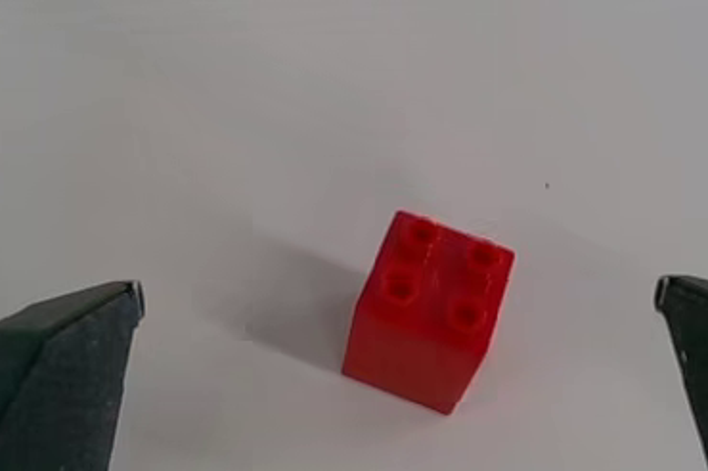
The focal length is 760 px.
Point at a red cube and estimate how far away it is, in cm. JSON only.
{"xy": [437, 286], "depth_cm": 16.8}
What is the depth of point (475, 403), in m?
0.187
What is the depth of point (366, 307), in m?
0.163
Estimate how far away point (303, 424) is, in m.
0.181
